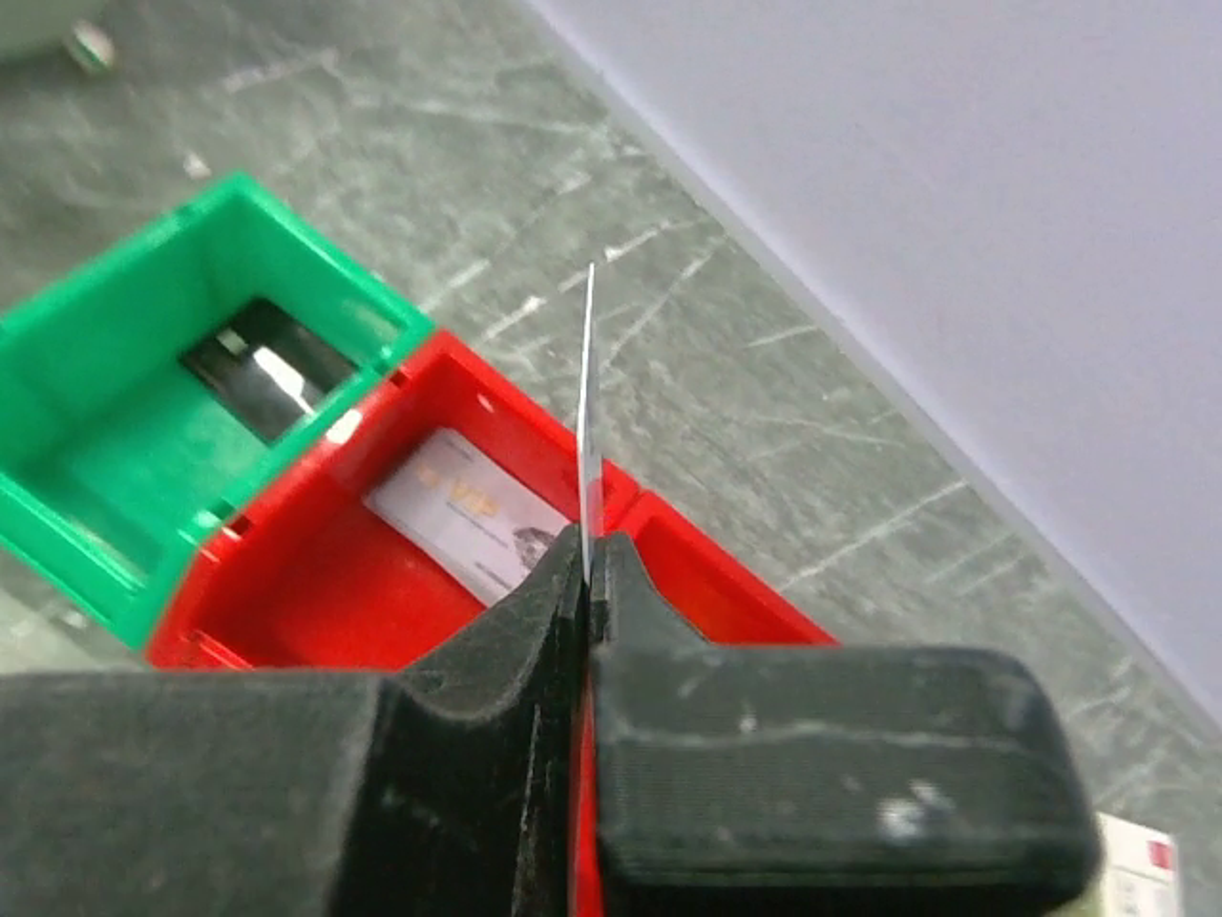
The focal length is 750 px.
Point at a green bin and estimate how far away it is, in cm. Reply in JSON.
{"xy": [125, 459], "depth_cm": 35.5}
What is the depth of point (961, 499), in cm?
51.3
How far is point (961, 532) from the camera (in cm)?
50.2
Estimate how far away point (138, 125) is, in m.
0.428
